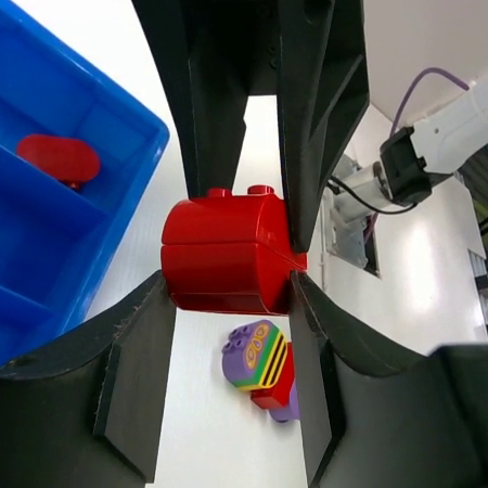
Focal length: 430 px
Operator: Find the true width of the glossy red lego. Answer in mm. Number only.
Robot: 45
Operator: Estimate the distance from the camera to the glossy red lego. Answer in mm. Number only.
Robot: 124
